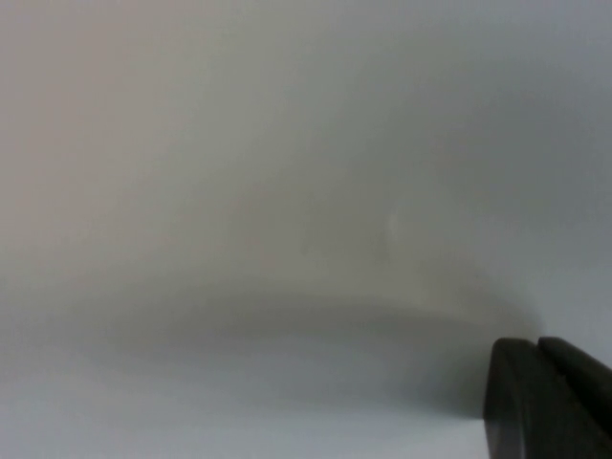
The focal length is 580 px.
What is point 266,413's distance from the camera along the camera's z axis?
113 millimetres

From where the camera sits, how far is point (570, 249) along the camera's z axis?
12.0cm

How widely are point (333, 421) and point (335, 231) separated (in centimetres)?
3.8

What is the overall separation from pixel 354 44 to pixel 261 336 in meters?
0.061

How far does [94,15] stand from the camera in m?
0.110

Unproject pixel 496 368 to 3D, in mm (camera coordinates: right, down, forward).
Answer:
(36, 24, 107)

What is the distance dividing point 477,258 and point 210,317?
0.181ft

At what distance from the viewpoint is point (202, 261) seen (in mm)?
111

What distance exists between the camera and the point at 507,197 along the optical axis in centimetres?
12.0

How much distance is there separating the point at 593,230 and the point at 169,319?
0.287ft

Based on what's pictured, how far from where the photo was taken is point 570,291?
0.120 meters

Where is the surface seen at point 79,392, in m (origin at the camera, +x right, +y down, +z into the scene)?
(-0.040, 0.028, 0.105)

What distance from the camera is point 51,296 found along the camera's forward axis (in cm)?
10.4

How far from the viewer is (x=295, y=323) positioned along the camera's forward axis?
0.114 m

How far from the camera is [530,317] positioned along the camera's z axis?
0.119 meters

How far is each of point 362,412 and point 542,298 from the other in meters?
0.044

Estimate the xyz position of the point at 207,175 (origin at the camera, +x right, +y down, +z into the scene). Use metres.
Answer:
(-0.018, -0.012, 0.112)
